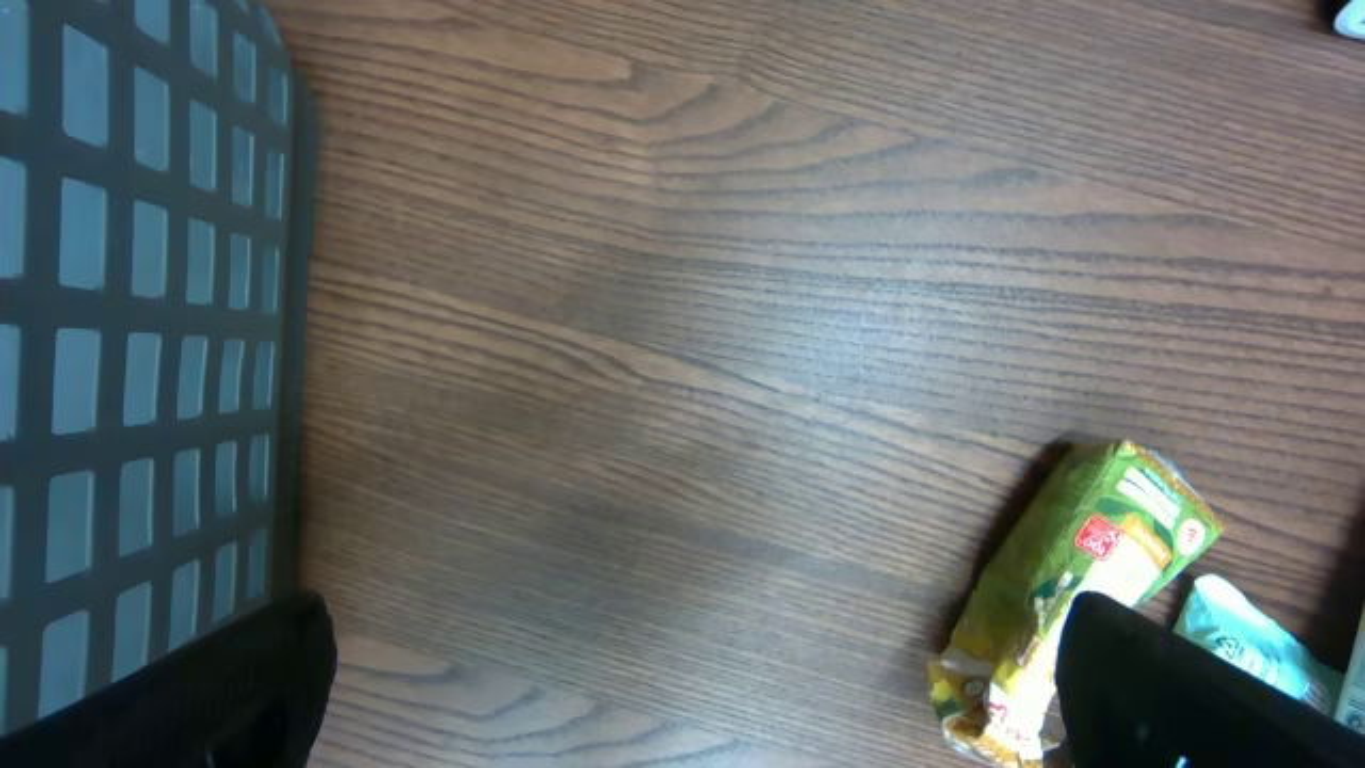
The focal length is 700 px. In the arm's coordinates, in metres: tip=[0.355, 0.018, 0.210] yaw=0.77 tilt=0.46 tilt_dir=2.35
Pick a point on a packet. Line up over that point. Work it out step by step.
Packet: at (1116, 525)
Spot straight below the gripper: (685, 462)
Error right in the image ≈ 0.166 m
Error up in the image ≈ -0.018 m
Image right, in the arm's axes = (cos(yaw), sin(yaw)) = (cos(0.77), sin(0.77)) = (0.718, 0.696)
Image up, in the arm's axes = (-sin(yaw), cos(yaw)) = (-0.696, 0.718)
Move = error right × image right + error up × image up = 0.166 × (0.718, 0.696) + (-0.018) × (-0.696, 0.718) = (0.132, 0.103) m
Goal = tip + move = (0.355, 0.018) + (0.132, 0.103) = (0.487, 0.121) m
Length of the move = √(0.132² + 0.103²) = 0.167 m
Lined up to begin with (within 0.02 m)? 0.167 ≥ 0.02, so no
